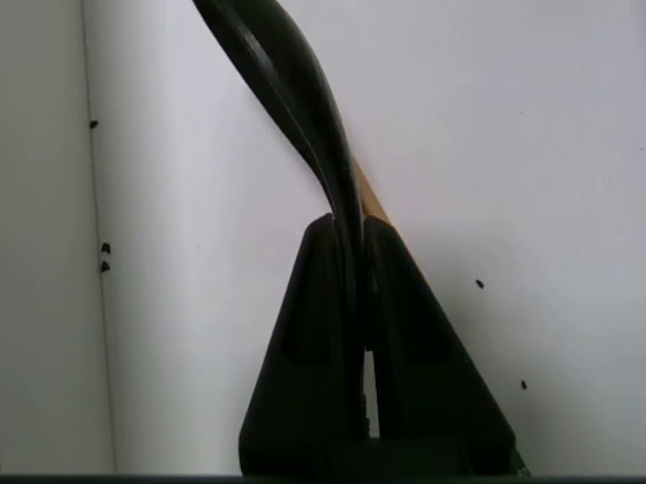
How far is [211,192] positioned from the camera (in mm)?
166

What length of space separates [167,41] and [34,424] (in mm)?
140

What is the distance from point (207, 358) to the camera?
16.2 cm

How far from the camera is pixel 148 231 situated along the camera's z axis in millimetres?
166

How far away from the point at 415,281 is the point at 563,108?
0.11 meters

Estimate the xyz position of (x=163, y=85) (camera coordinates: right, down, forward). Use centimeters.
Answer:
(-6.2, -6.1, 17.0)

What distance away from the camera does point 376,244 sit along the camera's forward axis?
0.10m

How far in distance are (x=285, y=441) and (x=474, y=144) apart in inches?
5.21

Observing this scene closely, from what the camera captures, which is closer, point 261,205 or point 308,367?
point 308,367

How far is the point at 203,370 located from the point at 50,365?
0.164ft

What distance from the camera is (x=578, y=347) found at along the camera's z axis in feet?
0.51

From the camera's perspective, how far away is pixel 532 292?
15.8 cm

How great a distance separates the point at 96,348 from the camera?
0.16 meters

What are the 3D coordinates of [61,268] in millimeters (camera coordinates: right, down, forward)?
(-85, 9, 142)

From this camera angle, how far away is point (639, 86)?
16.0 cm

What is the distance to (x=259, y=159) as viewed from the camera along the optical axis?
16.6 centimetres

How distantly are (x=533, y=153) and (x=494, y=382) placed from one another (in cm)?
8.4

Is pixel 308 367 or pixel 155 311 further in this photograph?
pixel 155 311

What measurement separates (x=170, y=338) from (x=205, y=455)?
4.5 cm

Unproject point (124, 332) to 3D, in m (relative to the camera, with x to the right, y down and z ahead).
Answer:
(-0.075, 0.034, 0.164)
